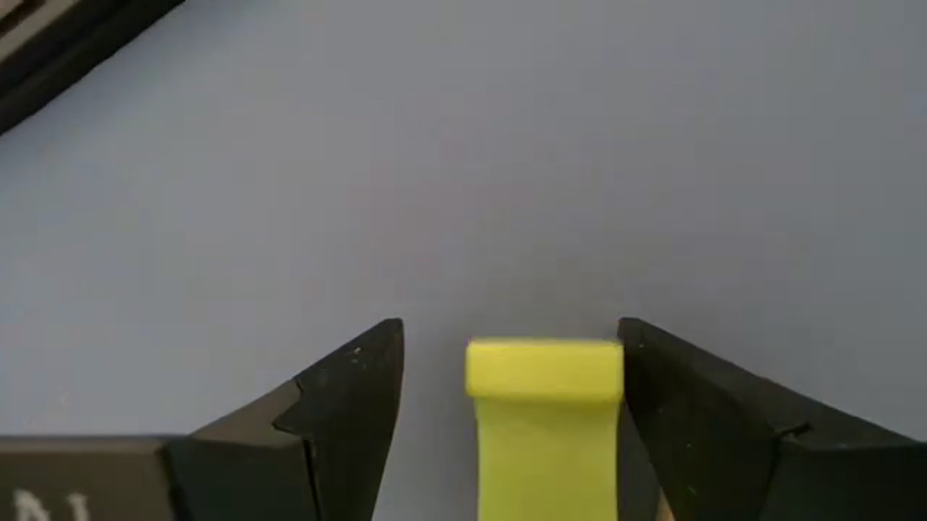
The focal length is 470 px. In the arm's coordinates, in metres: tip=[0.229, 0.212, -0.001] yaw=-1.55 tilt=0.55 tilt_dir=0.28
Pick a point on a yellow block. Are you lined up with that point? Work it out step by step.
Yellow block: at (543, 421)
Going straight down, the gripper lands at: (510, 346)
Offset right in the image ≈ 0.007 m
Offset up in the image ≈ -0.015 m
Image right, in the arm's axes = (cos(yaw), sin(yaw)) = (cos(-1.55), sin(-1.55)) = (0.021, -1.000)
Image up, in the arm's axes = (-sin(yaw), cos(yaw)) = (1.000, 0.021)
Move = offset right × image right + offset up × image up = 0.007 × (0.021, -1.000) + (-0.015) × (1.000, 0.021) = (-0.015, -0.007) m
Target = tip + move = (0.229, 0.212) + (-0.015, -0.007) = (0.214, 0.205) m
Distance to move = √((-0.015)² + (-0.007)²) = 0.017 m
Lined up (within 0.02 m)? 0.017 < 0.02, so yes
